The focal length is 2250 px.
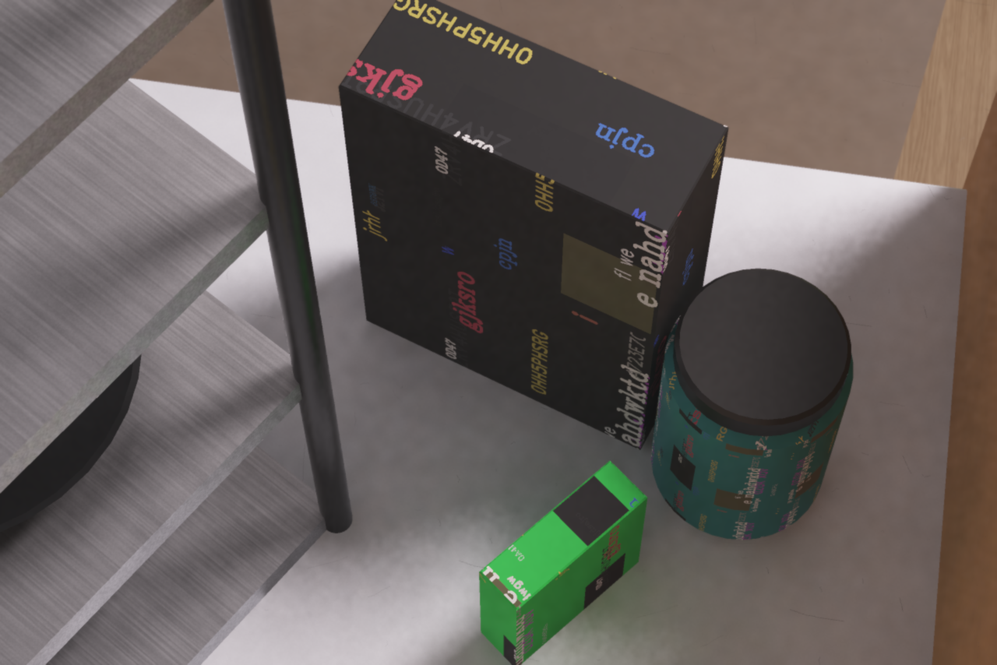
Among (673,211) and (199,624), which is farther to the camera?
(199,624)

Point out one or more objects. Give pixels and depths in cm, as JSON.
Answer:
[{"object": "jar", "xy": [750, 402], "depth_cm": 97.1}]

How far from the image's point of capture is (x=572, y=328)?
102.8 centimetres

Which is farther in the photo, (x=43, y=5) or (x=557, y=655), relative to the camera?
(x=557, y=655)

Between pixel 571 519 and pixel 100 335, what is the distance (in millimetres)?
285

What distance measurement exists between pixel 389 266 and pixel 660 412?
14.8cm

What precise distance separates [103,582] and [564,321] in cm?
24.9

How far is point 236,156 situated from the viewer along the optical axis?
118.2 centimetres

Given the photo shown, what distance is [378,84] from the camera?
3.105 feet

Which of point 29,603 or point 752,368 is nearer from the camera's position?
point 29,603

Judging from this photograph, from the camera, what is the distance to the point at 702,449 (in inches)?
39.49

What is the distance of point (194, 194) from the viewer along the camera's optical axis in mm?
814

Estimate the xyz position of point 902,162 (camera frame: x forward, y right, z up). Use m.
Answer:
(1.927, 0.346, 0.146)

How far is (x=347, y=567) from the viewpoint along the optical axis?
1076mm

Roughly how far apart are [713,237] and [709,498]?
172mm

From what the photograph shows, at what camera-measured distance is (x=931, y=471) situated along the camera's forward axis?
109.8cm

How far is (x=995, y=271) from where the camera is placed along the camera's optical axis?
1.026 meters

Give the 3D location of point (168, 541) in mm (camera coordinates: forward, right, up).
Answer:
(1066, -156, -99)
